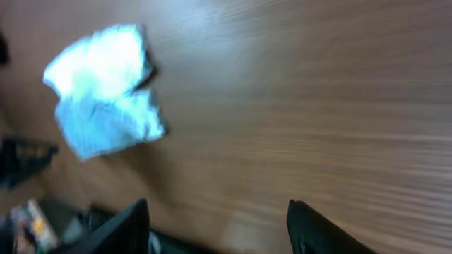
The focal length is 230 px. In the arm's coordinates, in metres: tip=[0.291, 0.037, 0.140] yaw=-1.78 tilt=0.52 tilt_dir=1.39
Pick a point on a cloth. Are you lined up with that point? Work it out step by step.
Cloth: pixel (107, 112)
Where the gripper would land: (306, 103)
Offset right in the image ~ -0.308 m
Offset up in the image ~ -0.068 m
Image right, in the arm's axes = (cos(yaw), sin(yaw)) = (cos(-1.78), sin(-1.78)) = (-0.208, -0.978)
Image up, in the arm's axes = (-sin(yaw), cos(yaw)) = (0.978, -0.208)
Move = offset right * image right + offset up * image up = -0.308 * (-0.208, -0.978) + (-0.068) * (0.978, -0.208) = (-0.002, 0.315) m
New position = tip + move = (0.291, 0.037) + (-0.002, 0.315) = (0.289, 0.352) m
Distance to move = sqrt((-0.002)**2 + 0.315**2) = 0.315 m
Lined up (within 0.02 m)? 0.315 >= 0.02, so no
